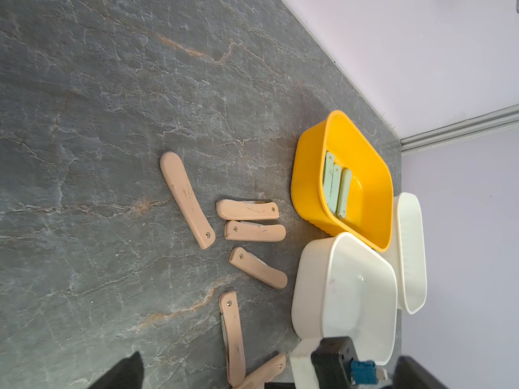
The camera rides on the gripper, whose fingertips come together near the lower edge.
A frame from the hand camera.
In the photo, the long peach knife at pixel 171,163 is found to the left of the gripper.
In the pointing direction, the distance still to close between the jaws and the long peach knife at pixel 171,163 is 194 mm.
